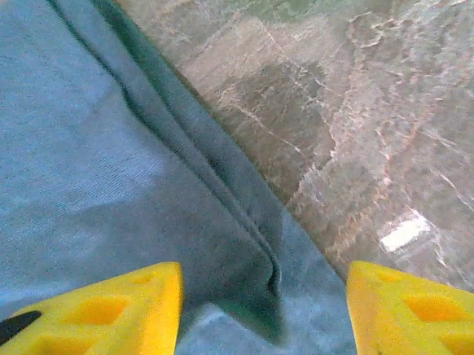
forward distance from the fingertips along the tool axis to the blue cloth at (124, 180) - 2.7 cm.
the blue cloth at (124, 180) left-right offset from the fingertips - Left: 4.9 cm.
